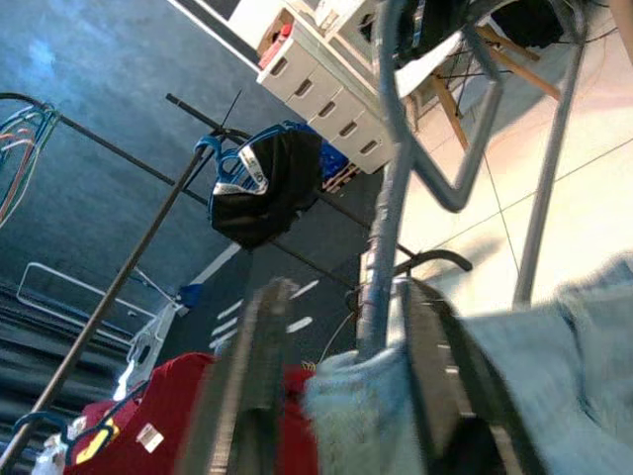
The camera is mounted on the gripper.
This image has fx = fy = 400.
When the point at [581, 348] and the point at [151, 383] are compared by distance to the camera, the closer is the point at [581, 348].
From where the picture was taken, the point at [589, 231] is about 987 millimetres away.
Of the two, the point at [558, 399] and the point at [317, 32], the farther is the point at [317, 32].
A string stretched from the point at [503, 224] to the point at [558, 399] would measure 1209 millimetres.
